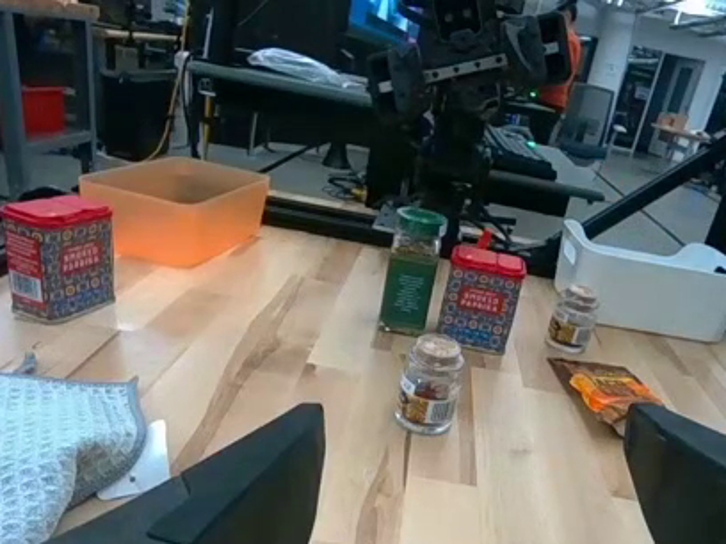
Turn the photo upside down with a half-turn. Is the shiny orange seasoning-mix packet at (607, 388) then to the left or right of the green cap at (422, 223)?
Left

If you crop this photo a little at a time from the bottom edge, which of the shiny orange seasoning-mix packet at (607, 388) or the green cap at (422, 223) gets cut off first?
The shiny orange seasoning-mix packet

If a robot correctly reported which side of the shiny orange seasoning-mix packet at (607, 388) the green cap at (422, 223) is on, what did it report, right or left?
Left

